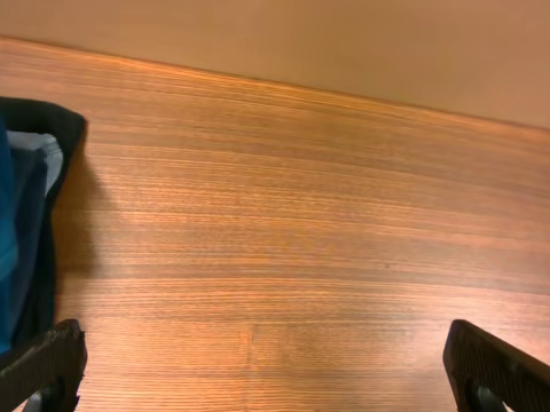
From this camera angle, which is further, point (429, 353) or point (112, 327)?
point (429, 353)

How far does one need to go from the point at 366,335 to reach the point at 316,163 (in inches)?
7.86

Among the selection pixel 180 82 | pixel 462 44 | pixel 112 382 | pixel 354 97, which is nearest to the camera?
pixel 112 382

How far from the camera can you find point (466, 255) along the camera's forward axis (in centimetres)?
45.2

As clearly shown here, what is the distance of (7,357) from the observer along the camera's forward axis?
0.070 meters

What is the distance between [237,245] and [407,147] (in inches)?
9.89

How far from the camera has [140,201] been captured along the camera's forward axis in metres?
0.382

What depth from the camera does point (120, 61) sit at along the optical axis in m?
0.418

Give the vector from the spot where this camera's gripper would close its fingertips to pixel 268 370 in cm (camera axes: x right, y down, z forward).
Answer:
(-0.4, 12.9, 27.2)

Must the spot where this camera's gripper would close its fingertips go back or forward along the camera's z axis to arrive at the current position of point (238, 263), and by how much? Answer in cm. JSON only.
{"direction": "forward", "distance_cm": 29.3}

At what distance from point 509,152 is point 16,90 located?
60.8 cm

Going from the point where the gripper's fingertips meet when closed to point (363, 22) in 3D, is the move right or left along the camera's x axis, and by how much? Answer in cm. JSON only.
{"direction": "right", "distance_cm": 8.8}

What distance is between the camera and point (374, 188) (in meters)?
0.448

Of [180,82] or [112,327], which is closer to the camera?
[112,327]

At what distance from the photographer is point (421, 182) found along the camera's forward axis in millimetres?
465

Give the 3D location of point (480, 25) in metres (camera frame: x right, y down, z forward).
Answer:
(0.196, -0.172, 0.356)

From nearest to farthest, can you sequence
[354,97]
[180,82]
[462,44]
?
[462,44] → [180,82] → [354,97]

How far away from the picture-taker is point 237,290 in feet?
1.249

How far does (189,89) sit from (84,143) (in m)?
0.130

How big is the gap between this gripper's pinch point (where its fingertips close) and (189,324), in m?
0.290

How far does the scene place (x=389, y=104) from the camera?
48.5 cm

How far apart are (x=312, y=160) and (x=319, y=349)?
0.209 metres

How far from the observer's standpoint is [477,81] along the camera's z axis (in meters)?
0.441

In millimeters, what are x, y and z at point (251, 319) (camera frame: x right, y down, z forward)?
(-24, 115, 376)

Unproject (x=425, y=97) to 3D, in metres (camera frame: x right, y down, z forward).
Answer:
(0.193, -0.139, 0.479)

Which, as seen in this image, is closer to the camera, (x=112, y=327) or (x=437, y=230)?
(x=112, y=327)

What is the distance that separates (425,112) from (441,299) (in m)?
0.241
